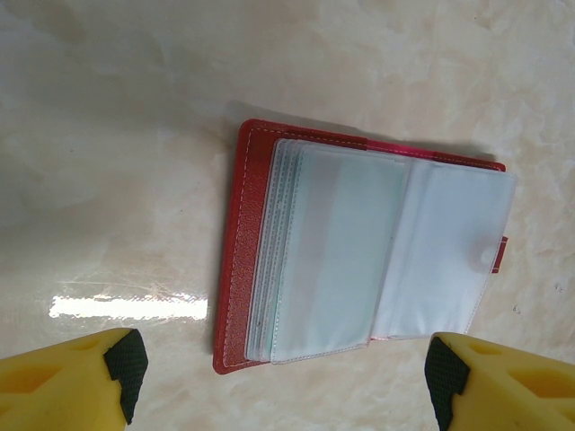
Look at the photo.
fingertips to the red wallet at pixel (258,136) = 0.073 m.
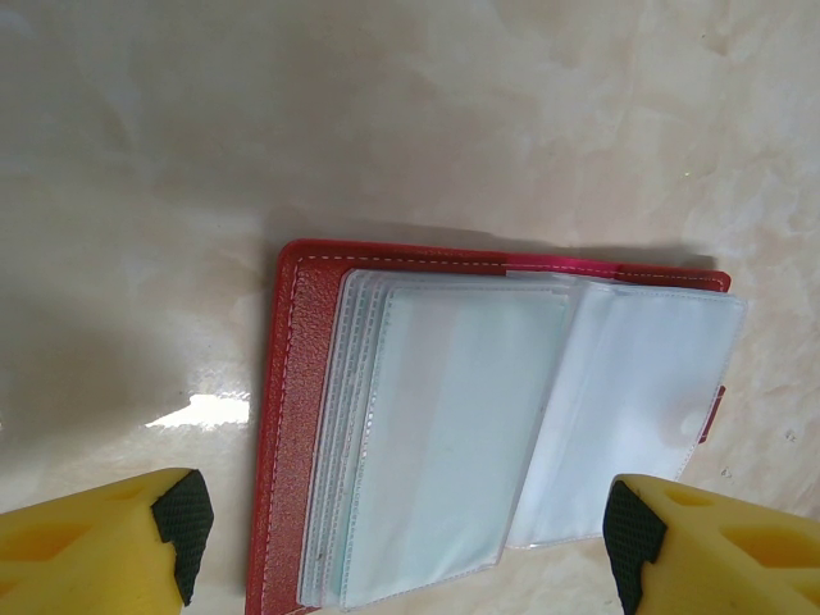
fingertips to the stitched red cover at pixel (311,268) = 0.048 m.
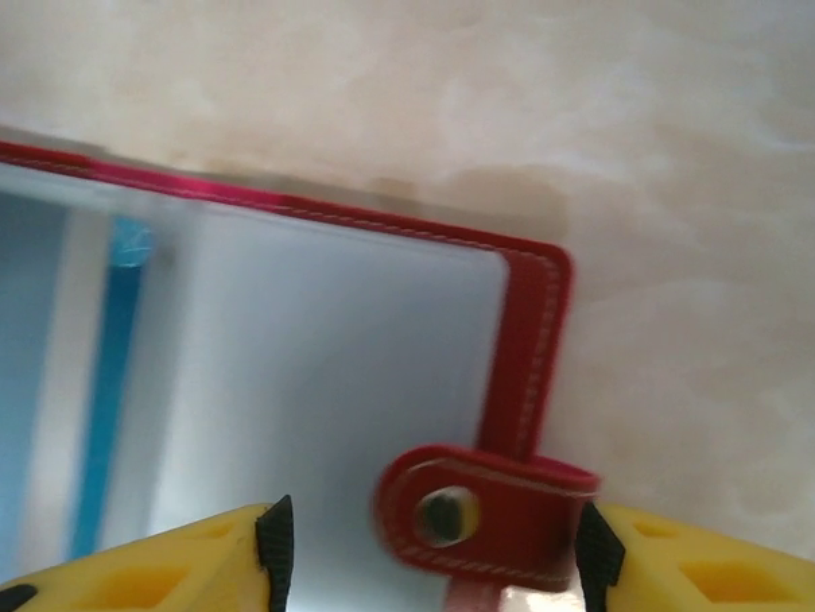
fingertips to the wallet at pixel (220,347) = 0.053 m.
